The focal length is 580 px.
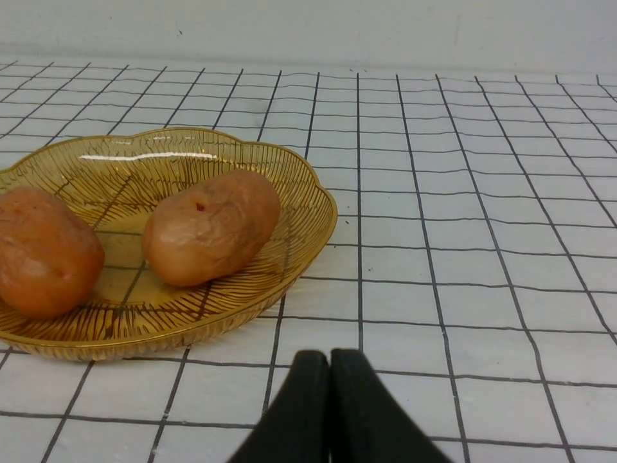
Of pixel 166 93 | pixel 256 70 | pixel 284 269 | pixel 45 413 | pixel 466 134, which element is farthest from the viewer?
pixel 256 70

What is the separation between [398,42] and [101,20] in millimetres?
372

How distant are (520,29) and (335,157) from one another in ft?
1.10

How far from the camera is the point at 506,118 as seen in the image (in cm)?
61.2

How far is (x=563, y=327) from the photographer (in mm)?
346

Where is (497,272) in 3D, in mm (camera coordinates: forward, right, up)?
(390, 127, -27)

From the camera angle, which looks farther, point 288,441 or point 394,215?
point 394,215

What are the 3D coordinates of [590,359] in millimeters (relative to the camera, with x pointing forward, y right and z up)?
(324, 157, -71)

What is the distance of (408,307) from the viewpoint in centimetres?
35.9

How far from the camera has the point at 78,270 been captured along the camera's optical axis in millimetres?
322

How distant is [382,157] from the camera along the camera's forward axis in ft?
1.75

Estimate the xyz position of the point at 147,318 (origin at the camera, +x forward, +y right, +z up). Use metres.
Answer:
(0.348, -0.096, -0.052)

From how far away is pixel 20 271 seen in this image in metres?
0.31

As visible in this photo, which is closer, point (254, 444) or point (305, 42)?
point (254, 444)

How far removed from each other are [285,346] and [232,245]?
0.219 ft

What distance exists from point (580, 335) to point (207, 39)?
0.58 meters

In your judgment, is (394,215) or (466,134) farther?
(466,134)

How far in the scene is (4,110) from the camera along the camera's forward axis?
613mm

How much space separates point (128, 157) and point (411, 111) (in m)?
0.31

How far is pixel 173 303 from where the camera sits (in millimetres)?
359

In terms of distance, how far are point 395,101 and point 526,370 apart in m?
0.40

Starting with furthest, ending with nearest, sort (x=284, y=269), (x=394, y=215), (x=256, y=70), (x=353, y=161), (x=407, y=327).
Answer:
(x=256, y=70) → (x=353, y=161) → (x=394, y=215) → (x=284, y=269) → (x=407, y=327)

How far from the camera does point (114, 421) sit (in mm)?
286
